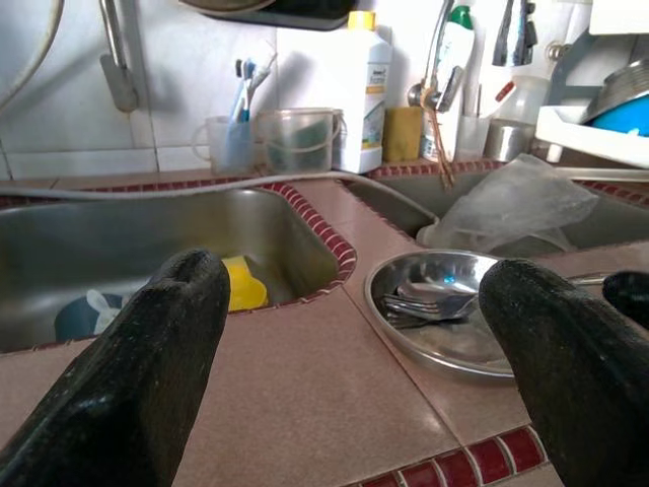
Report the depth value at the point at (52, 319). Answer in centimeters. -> 53.1
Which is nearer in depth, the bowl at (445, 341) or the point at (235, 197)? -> bowl at (445, 341)
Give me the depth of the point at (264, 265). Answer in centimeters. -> 61.9
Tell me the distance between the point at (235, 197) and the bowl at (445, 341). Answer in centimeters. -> 39.6
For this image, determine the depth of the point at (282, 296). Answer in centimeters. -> 56.1
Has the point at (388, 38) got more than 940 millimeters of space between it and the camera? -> No.
